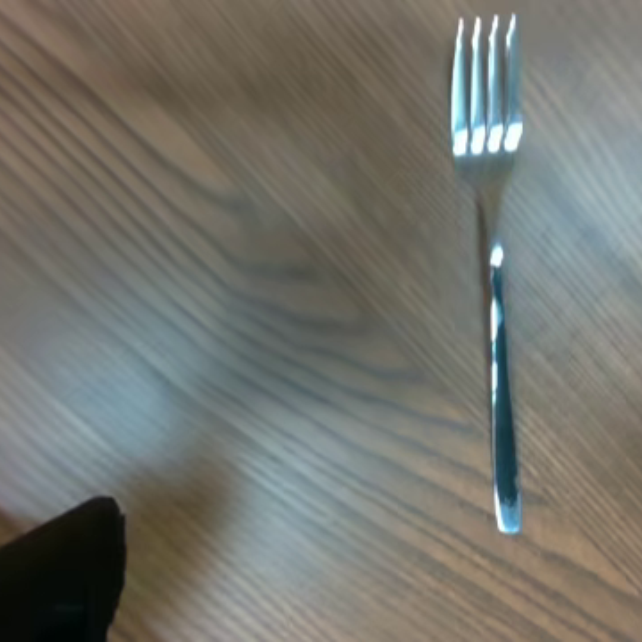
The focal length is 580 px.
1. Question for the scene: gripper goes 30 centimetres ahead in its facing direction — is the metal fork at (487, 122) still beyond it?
No.
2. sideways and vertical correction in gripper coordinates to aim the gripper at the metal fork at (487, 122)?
Right: 0.033 metres / up: 0.045 metres.
